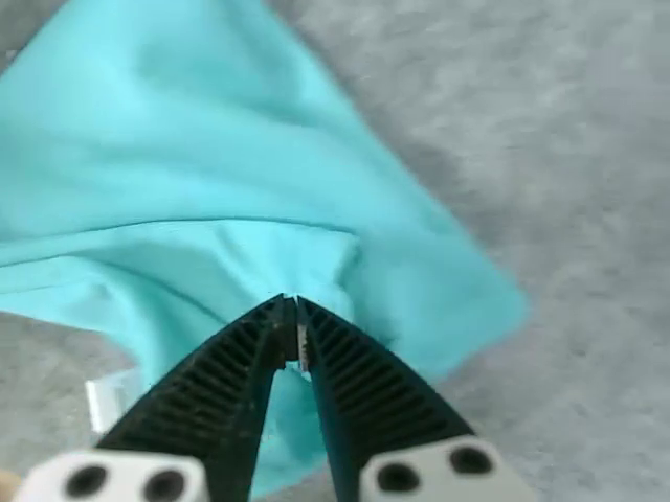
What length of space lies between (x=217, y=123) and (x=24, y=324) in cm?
12.6

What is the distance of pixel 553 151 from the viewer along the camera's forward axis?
162mm

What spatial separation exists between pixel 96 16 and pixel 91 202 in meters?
0.059

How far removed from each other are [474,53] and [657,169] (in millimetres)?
76

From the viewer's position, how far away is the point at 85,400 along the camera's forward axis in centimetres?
21.7

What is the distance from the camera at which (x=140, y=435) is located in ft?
0.273

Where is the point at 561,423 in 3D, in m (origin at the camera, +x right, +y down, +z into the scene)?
(0.106, 0.081, 0.217)

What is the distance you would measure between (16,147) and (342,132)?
10.9cm

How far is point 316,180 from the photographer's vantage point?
15.9 cm

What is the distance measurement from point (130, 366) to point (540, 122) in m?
0.189

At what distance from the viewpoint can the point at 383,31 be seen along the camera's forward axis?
0.148 meters

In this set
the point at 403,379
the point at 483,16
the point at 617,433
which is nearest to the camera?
the point at 403,379

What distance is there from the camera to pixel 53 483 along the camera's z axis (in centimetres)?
7.2

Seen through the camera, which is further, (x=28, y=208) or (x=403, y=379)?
(x=28, y=208)

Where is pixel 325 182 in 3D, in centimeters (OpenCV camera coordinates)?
(-0.1, -2.1, 16.0)

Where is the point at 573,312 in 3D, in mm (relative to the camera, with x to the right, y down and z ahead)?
(97, 27, 190)

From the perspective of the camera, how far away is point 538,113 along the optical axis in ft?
0.518

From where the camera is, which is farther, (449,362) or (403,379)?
(449,362)

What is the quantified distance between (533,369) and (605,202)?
7.8 cm

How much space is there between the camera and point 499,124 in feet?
0.524

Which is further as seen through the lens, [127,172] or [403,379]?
[127,172]

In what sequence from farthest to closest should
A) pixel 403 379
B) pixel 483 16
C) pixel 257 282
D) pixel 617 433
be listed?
pixel 617 433 → pixel 257 282 → pixel 483 16 → pixel 403 379

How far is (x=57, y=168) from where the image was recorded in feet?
0.522
